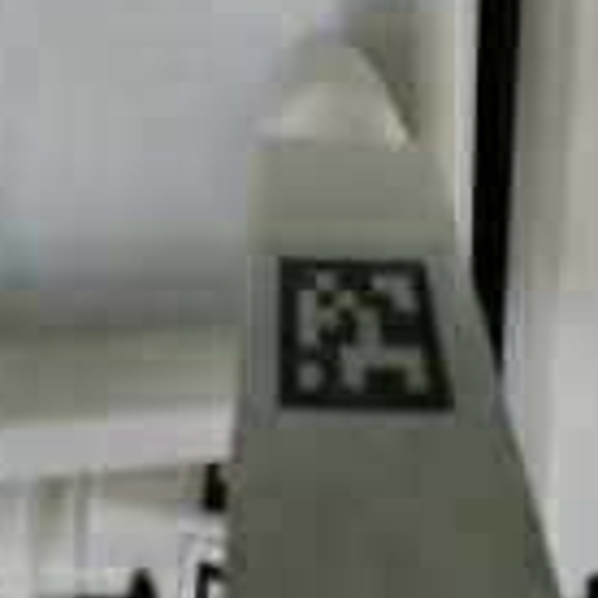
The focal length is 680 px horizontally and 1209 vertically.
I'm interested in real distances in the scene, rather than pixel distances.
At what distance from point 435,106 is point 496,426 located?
0.085 m

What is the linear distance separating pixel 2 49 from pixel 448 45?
95 mm

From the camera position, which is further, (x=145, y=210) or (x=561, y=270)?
(x=145, y=210)

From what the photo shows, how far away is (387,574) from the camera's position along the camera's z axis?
2.44 inches

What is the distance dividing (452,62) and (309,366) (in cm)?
8.4

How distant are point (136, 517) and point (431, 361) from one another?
80mm

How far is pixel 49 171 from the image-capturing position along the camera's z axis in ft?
0.497

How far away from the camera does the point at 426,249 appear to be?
94 millimetres

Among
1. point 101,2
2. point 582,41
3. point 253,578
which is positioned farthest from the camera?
point 101,2

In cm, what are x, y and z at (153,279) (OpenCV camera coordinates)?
(-3.3, -0.3, 15.6)

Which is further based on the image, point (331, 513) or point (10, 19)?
point (10, 19)

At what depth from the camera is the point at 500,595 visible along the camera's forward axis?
6.0 cm

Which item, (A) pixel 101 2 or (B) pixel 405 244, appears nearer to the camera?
(B) pixel 405 244

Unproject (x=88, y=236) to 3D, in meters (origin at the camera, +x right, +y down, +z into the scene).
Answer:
(-0.047, -0.008, 0.154)

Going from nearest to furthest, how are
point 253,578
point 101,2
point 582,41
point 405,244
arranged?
point 253,578 → point 405,244 → point 582,41 → point 101,2

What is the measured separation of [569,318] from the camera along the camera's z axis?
133mm

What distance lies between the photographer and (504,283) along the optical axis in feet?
0.527

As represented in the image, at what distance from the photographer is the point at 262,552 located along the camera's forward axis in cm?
6.3

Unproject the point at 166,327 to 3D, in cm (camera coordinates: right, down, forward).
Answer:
(-3.0, 0.4, 15.9)

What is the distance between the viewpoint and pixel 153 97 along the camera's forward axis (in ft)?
0.489

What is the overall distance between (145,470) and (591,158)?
0.306ft

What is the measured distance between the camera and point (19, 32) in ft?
0.478

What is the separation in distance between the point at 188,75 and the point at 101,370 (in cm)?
4.1
